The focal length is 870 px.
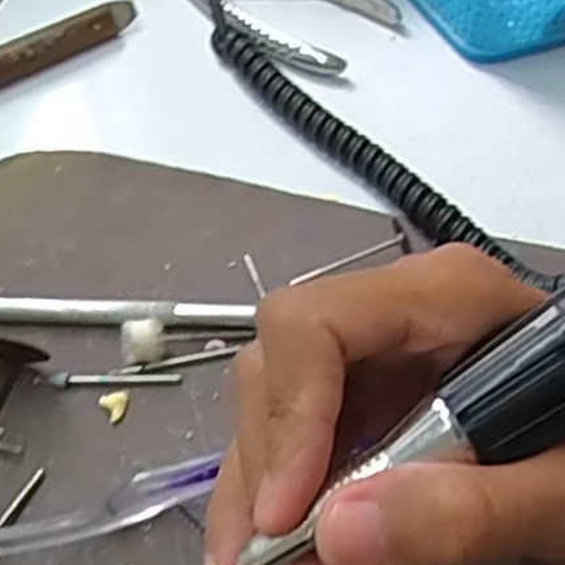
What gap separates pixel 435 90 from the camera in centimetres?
39.4

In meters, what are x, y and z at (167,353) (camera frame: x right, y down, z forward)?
(-0.038, 0.023, 0.297)

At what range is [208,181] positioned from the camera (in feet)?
1.148

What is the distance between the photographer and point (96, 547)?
10.22 inches

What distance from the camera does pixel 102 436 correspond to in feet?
0.926

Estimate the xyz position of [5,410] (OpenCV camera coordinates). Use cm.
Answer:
(-8.7, 4.0, 28.7)

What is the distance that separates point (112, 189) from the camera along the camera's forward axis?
13.73 inches

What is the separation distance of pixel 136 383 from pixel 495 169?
17.3cm

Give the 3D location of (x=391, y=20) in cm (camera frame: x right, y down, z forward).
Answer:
(5.4, -13.0, 42.1)

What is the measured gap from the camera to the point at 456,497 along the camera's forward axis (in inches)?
6.46

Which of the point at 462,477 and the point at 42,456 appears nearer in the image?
the point at 462,477

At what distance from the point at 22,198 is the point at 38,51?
0.081 meters

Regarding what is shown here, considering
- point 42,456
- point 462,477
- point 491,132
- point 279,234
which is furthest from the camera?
point 491,132

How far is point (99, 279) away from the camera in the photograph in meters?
0.319

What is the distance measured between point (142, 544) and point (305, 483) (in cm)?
10.2

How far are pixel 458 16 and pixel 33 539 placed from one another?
0.938 feet

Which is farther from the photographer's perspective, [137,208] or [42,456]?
[137,208]

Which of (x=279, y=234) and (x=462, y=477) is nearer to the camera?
(x=462, y=477)

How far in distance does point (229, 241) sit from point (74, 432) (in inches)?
3.60

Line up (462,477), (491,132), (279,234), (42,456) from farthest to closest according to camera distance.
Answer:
1. (491,132)
2. (279,234)
3. (42,456)
4. (462,477)

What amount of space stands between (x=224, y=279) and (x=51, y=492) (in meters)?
0.095

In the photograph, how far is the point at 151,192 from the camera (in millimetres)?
348

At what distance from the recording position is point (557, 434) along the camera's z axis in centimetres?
17.8
